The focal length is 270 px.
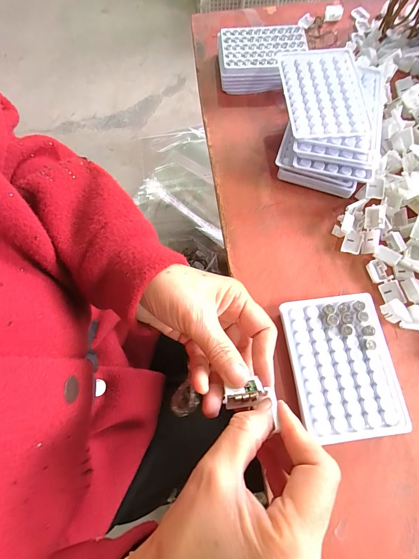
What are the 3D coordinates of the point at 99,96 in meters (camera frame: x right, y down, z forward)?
(-0.457, -0.760, 1.140)

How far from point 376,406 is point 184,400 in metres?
0.18

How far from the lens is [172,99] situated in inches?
42.93

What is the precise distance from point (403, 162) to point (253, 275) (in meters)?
0.24

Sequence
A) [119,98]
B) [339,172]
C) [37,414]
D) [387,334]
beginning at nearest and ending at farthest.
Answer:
[37,414] < [387,334] < [339,172] < [119,98]

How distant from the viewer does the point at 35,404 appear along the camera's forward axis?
17.6 cm

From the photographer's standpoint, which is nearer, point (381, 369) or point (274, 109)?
point (381, 369)

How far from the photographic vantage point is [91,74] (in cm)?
112.7

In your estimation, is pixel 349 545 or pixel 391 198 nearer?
pixel 349 545

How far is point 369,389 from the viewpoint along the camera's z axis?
260 mm

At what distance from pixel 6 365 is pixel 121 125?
1139mm

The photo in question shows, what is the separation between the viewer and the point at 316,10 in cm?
45.2

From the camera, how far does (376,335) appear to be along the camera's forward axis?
0.885 ft

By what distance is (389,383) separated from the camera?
26.0 centimetres

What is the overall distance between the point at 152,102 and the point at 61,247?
1.16 meters

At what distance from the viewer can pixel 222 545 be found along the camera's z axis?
0.416 feet

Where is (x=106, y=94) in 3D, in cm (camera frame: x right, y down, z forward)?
(-43.0, -76.7, 114.2)

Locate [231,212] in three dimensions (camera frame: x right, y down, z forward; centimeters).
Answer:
(2.8, -8.4, 34.2)

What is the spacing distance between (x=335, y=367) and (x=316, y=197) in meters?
0.21

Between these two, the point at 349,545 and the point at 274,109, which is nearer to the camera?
the point at 349,545

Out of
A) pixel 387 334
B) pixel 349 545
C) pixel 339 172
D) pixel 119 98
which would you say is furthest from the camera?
pixel 119 98

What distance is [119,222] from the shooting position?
0.21 meters

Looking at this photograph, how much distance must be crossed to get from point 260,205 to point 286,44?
9.79 inches
